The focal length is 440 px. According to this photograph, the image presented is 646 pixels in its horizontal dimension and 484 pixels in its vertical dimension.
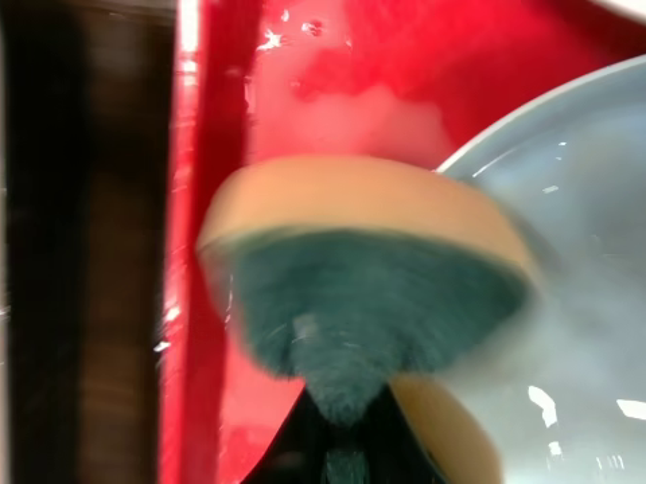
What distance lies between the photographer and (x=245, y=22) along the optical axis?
11.2 cm

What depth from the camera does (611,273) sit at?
11.9 cm

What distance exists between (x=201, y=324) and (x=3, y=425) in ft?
0.272

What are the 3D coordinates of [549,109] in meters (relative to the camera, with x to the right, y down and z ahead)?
(0.058, -0.034, 0.107)

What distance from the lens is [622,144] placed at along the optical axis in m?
0.107

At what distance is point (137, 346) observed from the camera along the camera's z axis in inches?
5.62

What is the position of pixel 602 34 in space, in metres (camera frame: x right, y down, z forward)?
(0.072, -0.054, 0.108)

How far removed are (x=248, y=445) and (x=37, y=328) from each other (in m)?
0.079

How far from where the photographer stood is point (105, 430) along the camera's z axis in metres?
0.154

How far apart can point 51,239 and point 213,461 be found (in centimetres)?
9.1

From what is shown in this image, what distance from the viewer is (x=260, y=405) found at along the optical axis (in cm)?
14.8

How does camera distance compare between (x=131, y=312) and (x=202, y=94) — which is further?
(x=131, y=312)

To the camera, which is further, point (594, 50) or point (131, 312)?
point (131, 312)

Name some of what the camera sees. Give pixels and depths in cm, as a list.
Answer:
- wet tray [323, 94]: 11.7 cm

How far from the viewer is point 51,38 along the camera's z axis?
0.115 metres

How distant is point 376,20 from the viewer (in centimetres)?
11.1

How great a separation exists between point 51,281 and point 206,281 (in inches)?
1.89
